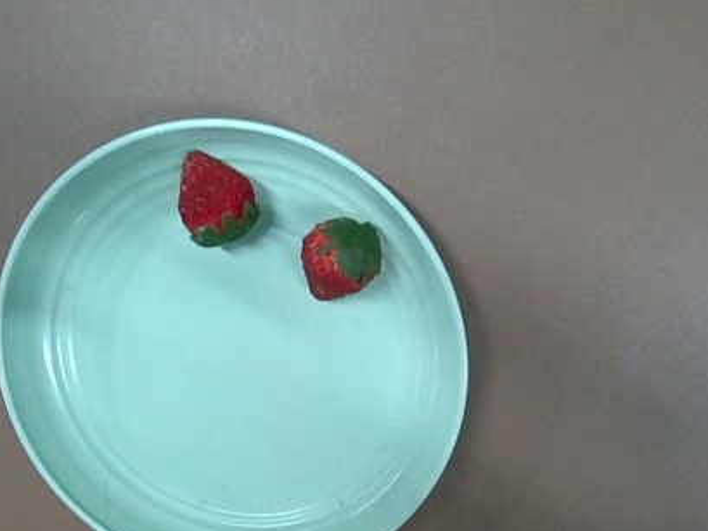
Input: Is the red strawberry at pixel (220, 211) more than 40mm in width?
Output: no
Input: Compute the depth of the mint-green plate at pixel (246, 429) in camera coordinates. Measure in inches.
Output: The mint-green plate at pixel (246, 429) has a depth from the camera of 12.0in.
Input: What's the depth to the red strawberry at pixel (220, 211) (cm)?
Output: The red strawberry at pixel (220, 211) sits 25.5cm from the camera.
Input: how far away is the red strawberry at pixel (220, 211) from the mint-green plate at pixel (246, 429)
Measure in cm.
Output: The 3D distance between the mint-green plate at pixel (246, 429) and the red strawberry at pixel (220, 211) comes to 10.1cm.
